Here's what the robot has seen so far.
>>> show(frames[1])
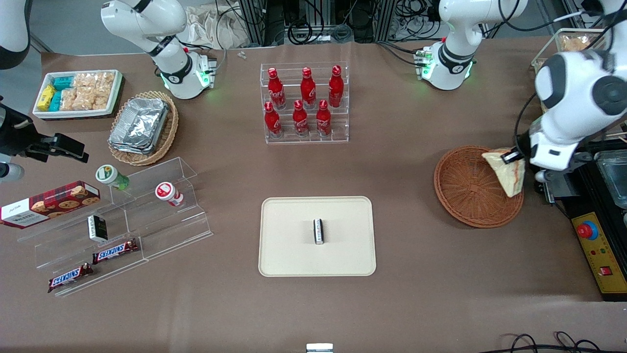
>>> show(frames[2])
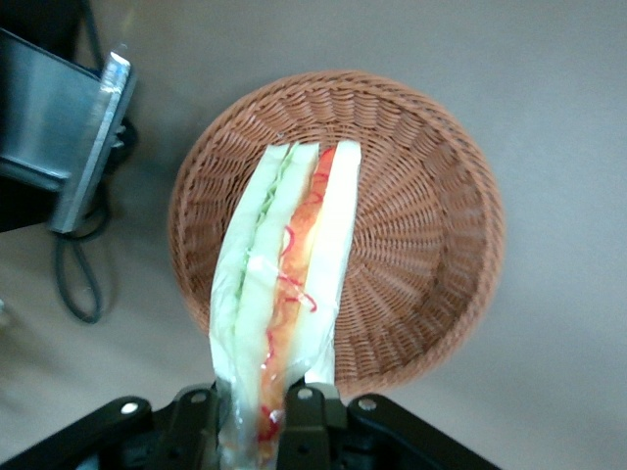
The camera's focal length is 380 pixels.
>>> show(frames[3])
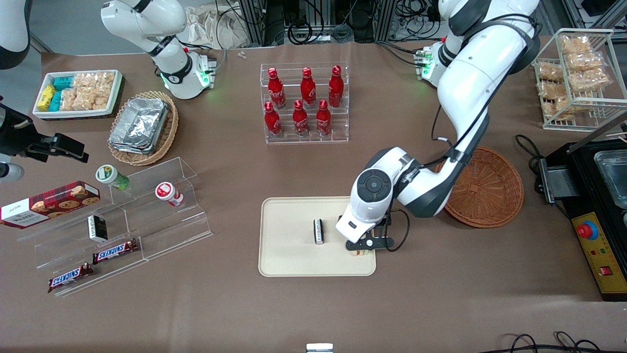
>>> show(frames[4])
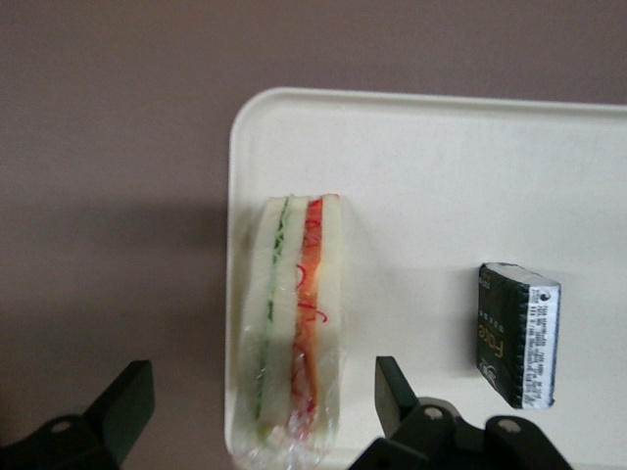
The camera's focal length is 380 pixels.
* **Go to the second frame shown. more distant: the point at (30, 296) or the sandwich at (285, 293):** the point at (30, 296)
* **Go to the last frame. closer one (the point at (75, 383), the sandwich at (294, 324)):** the sandwich at (294, 324)
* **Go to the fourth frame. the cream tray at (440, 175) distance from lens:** 9.7 in
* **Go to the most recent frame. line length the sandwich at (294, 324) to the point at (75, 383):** 8.2 in
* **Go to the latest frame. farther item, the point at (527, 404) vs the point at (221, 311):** the point at (221, 311)
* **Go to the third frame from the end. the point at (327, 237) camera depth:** 5.5 in
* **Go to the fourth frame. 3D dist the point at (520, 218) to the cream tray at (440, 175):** 2.3 in
